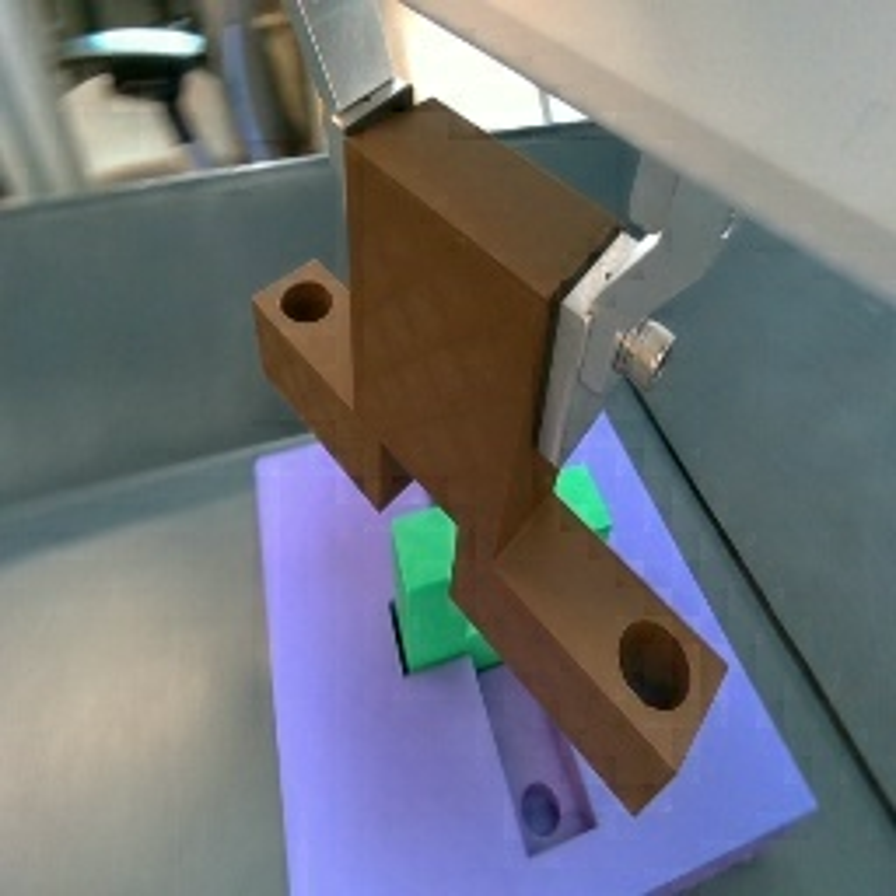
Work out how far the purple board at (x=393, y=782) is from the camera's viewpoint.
9.6 inches

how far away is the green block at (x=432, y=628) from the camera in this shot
10.1 inches

